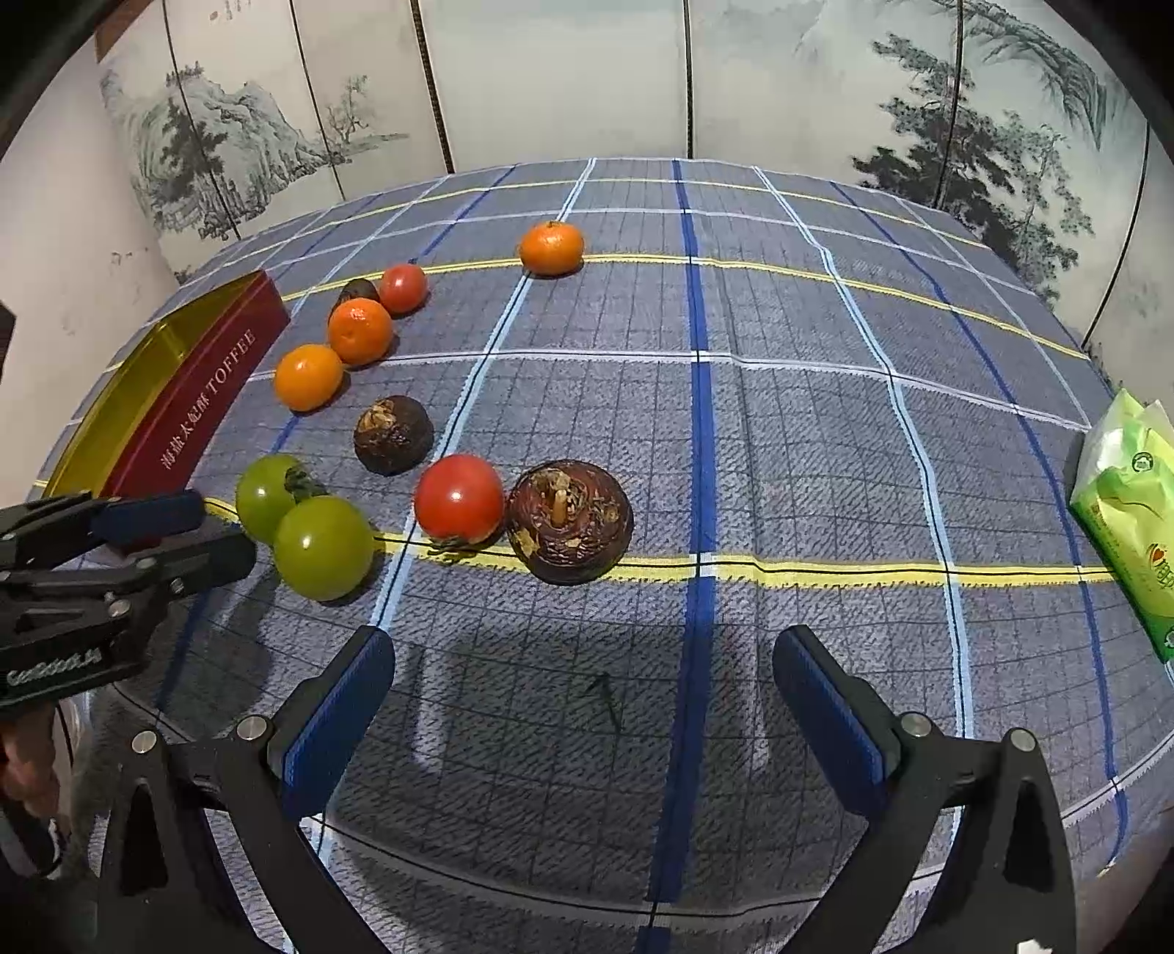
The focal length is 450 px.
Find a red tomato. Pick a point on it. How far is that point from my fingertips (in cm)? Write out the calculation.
Where the fingertips would meet: pixel (587, 622), depth ≈ 12.9 cm
Red tomato: pixel (459, 500), depth ≈ 13.7 cm
Ahead = object depth - fingertip depth = 13.7 - 12.9 = 0.8 cm
Right of the fingertips ≈ -4.0 cm
Down from the fingertips ≈ -3.6 cm
Total distance = √(ahead² + right² + down²) = √(0.8² + (-4.0)² + (-3.6)²) = 5.4 cm
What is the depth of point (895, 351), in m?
0.201
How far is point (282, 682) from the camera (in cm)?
12.8
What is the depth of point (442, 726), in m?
0.119
